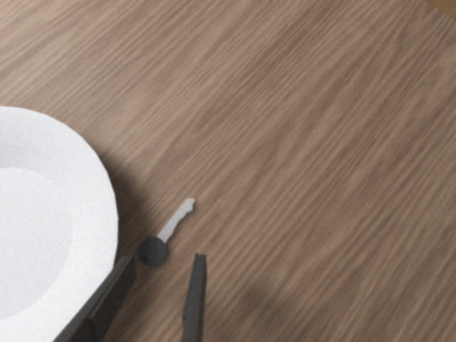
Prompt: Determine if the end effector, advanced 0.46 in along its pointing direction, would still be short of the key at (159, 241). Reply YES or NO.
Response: YES

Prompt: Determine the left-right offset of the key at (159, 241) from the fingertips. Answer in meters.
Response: left by 0.010

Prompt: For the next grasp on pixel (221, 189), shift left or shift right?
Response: right

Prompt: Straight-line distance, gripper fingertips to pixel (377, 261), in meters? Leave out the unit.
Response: 0.133

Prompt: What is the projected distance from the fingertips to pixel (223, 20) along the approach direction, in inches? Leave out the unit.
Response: 4.1

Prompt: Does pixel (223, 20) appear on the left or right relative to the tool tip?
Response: right

